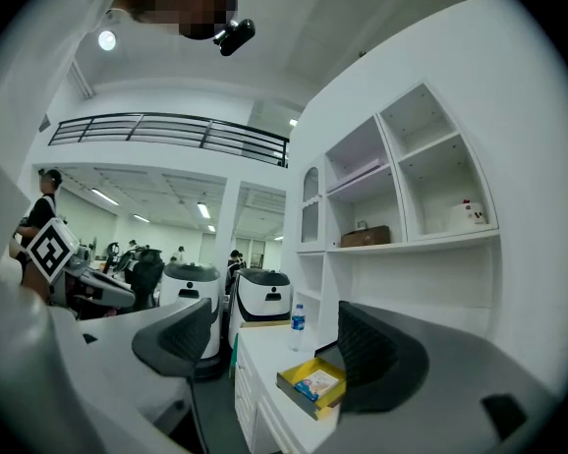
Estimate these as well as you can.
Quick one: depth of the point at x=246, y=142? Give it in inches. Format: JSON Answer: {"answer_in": 102.6}
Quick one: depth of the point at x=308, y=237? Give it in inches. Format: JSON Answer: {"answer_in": 36.8}
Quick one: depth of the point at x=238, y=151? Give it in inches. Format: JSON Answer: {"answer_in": 101.9}
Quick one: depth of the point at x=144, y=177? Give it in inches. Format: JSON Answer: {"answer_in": 91.5}
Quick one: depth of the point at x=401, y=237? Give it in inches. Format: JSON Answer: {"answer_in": 25.1}
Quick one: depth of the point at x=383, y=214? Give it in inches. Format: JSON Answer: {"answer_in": 29.3}
